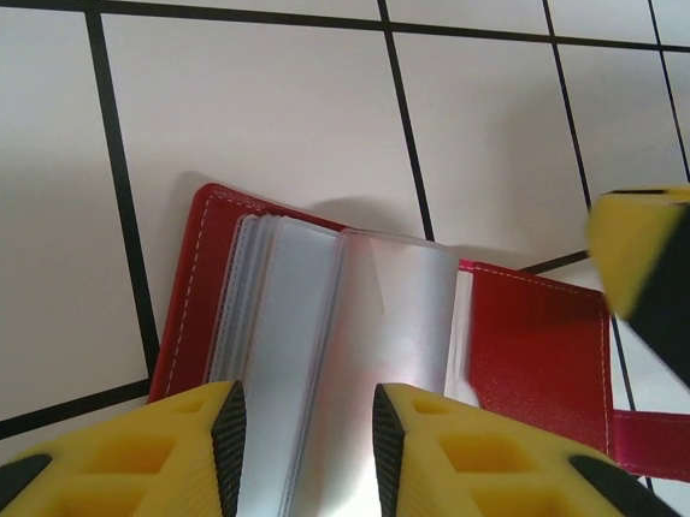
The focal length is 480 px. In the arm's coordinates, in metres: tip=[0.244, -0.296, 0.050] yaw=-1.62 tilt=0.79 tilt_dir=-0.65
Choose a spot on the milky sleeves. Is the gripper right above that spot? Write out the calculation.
Milky sleeves: pixel (335, 337)
Spot straight below the gripper: (253, 385)
Offset right in the image ≈ 0.020 m
Offset up in the image ≈ 0.011 m
Image right, in the arm's axes = (cos(yaw), sin(yaw)) = (cos(-1.62), sin(-1.62)) = (-0.049, -0.999)
Image up, in the arm's axes = (-sin(yaw), cos(yaw)) = (0.999, -0.049)
Move = offset right × image right + offset up × image up = 0.020 × (-0.049, -0.999) + 0.011 × (0.999, -0.049) = (0.010, -0.021) m
Goal = tip + move = (0.244, -0.296) + (0.010, -0.021) = (0.254, -0.317) m
Length of the move = √(0.010² + (-0.021)²) = 0.023 m
Lined up (within 0.02 m)? 0.023 ≥ 0.02, so no
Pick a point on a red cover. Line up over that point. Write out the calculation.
Red cover: pixel (534, 355)
Spot straight below the gripper: (253, 385)
Offset right in the image ≈ 0.105 m
Offset up in the image ≈ 0.002 m
Image right, in the arm's axes = (cos(yaw), sin(yaw)) = (cos(-1.62), sin(-1.62)) = (-0.049, -0.999)
Image up, in the arm's axes = (-sin(yaw), cos(yaw)) = (0.999, -0.049)
Move = offset right × image right + offset up × image up = 0.105 × (-0.049, -0.999) + 0.002 × (0.999, -0.049) = (-0.003, -0.105) m
Goal = tip + move = (0.244, -0.296) + (-0.003, -0.105) = (0.241, -0.401) m
Length of the move = √((-0.003)² + (-0.105)²) = 0.105 m
Lined up to begin with (within 0.02 m)? 0.105 ≥ 0.02, so no
